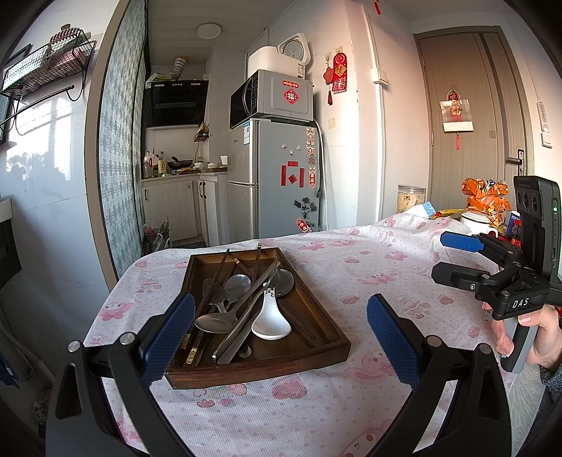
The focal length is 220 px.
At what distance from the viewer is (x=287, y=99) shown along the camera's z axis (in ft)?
3.000

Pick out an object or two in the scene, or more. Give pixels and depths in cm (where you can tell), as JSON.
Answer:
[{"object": "jar", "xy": [411, 199], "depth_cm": 57.2}, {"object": "fridge", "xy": [274, 176], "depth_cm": 100.3}, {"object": "table", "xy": [351, 274], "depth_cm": 37.7}, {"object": "white pot", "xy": [476, 220]}, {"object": "dark wooden tray", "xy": [327, 348], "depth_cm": 18.0}, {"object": "white ceramic spoon", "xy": [271, 318], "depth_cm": 23.7}]

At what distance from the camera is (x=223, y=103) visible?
2.036 meters

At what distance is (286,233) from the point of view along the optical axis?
3.664 ft

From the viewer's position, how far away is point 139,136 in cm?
192.0

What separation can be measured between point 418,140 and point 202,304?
5.166 feet

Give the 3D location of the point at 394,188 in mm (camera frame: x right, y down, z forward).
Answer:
(678, -261, 1116)

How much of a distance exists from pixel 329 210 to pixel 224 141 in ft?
5.112

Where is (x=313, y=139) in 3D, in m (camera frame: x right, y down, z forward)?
(0.182, -0.485, 1.044)

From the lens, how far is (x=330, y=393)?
15.3cm

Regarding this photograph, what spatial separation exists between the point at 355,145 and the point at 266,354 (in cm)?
99.1

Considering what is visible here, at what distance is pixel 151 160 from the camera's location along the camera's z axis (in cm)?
181.6

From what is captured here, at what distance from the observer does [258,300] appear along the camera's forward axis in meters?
0.278

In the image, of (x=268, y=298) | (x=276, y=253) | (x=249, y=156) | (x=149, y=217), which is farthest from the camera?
(x=149, y=217)

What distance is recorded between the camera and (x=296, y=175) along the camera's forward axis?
105.6 centimetres

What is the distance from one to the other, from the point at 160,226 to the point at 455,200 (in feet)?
8.514

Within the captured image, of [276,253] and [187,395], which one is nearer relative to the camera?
[187,395]

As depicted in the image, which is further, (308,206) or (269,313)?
(308,206)
